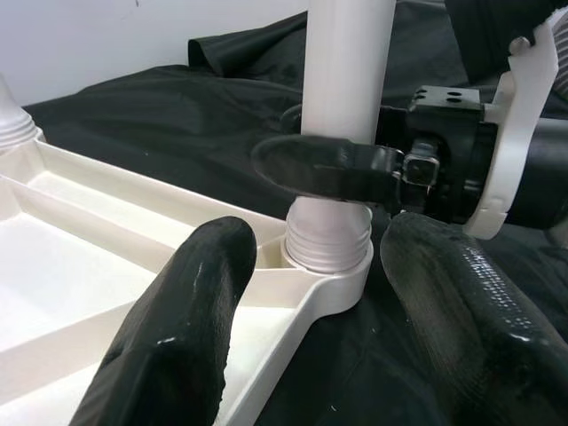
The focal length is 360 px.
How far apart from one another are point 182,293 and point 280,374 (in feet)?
0.452

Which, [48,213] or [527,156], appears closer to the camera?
[527,156]

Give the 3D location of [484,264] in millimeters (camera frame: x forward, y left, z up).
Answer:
(67, -37, -10)

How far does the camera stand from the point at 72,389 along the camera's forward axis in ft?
0.578

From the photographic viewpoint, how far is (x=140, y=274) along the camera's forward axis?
0.237 metres

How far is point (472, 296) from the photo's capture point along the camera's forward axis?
0.204 ft

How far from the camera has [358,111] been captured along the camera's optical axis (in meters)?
0.155

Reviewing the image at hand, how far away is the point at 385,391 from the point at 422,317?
136 mm

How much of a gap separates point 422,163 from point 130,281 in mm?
192

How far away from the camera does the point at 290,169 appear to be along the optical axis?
155 millimetres

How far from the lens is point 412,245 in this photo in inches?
3.28

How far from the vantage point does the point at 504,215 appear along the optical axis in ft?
0.471

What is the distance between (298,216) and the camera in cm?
19.2

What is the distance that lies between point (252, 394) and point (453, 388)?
11.1 cm

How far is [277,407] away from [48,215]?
0.224m

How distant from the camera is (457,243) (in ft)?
0.240

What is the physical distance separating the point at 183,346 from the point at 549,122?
162mm

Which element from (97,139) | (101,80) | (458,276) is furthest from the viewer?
(101,80)

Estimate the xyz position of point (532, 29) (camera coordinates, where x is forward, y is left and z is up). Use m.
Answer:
(0.110, -0.075, 0.056)

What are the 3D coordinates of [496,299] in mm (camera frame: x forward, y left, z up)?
(61, -36, -15)

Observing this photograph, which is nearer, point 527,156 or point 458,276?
point 458,276

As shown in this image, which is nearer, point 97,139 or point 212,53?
point 97,139

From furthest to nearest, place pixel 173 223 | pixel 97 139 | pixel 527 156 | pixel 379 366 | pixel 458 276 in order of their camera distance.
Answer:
pixel 97 139 > pixel 173 223 > pixel 379 366 > pixel 527 156 > pixel 458 276
